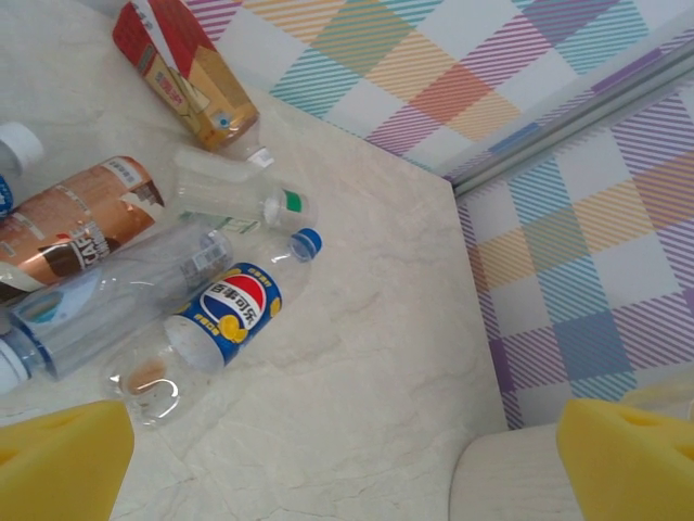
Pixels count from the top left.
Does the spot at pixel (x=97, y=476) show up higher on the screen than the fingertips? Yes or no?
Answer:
No.
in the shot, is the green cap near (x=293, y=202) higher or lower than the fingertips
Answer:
Higher.
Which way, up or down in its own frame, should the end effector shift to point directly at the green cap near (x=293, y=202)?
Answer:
Down.
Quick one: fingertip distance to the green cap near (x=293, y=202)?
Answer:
347mm.
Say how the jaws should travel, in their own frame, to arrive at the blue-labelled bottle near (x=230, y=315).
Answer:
Left 83mm / down 104mm / forward 202mm.
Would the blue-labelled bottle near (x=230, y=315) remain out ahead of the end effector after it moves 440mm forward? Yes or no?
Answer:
No.
